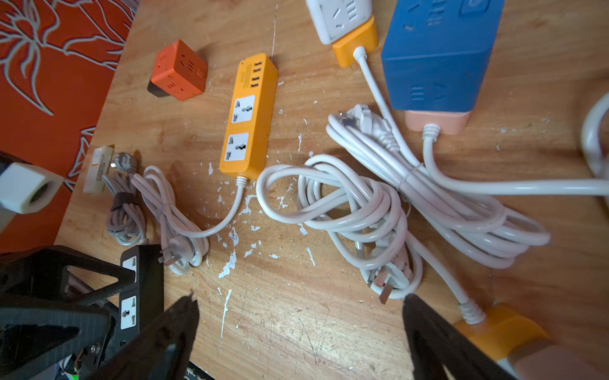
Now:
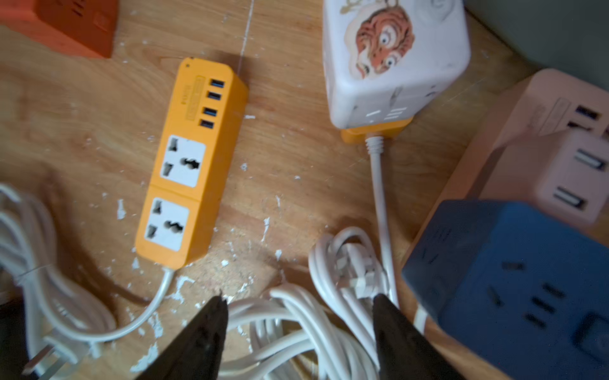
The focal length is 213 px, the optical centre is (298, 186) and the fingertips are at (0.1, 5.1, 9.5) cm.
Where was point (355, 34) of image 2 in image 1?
out of view
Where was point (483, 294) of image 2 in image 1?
[401, 29]
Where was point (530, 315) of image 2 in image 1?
[431, 21]
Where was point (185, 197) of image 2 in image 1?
[245, 128]
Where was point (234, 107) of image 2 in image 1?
[269, 73]
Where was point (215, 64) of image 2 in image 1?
[256, 55]
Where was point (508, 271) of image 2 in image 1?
[412, 11]
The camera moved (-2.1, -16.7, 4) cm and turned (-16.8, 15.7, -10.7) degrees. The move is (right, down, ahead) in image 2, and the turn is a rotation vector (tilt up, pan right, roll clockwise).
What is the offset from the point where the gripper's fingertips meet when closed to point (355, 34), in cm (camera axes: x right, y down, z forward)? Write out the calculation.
Same point in image 1: out of view, so can't triangulate
Estimated depth ~ 9.2 cm
Right of the camera ~ 2.5 cm
Down from the camera ~ -6.1 cm
From the fingertips = (right, down, depth) - fingertips = (2.5, -6.1, 9.2) - (0.1, 5.1, 9.5) = (2.4, -11.2, -0.3) cm
Would the fingertips close on that exact spot? no
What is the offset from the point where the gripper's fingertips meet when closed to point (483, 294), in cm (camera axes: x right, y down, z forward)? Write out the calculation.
Same point in image 1: (401, 29)
Lens distortion: small
Without the rotation = (401, 29) rotated by (16.8, -15.7, 10.7) degrees = (391, -42)
Disparity in y = -42 - 294 = -336 px
Pixels from centre = -42 - 186 = -228 px
Depth = (focal length * move down - pixels from centre * move ahead) / disparity = (213 * (-16.7) - (-228) * 4) / (-336) = (-3557.1 - (-912)) / (-336) = -2645.1 / (-336) = 7.9 cm
Right of the camera ~ 6.9 cm
Down from the camera ~ 3.8 cm
From the fingertips = (right, down, depth) - fingertips = (6.9, 3.8, 7.9) - (0.1, 5.1, 9.5) = (6.8, -1.3, -1.6) cm
Would the fingertips close on that exact spot? no
